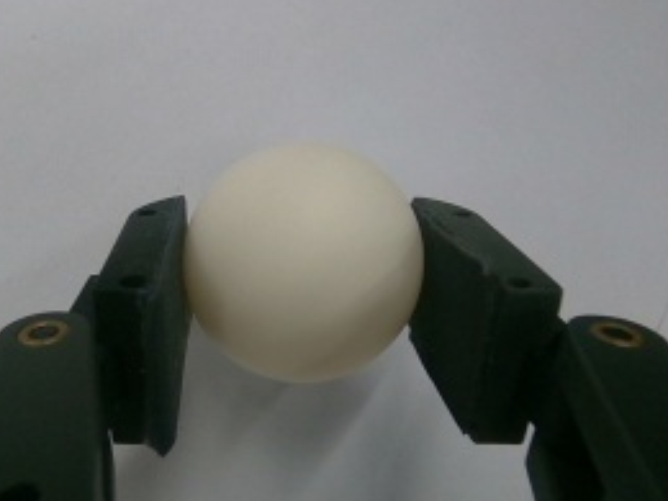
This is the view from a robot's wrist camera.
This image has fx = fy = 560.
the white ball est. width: 4 centimeters
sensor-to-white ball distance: 8 centimeters
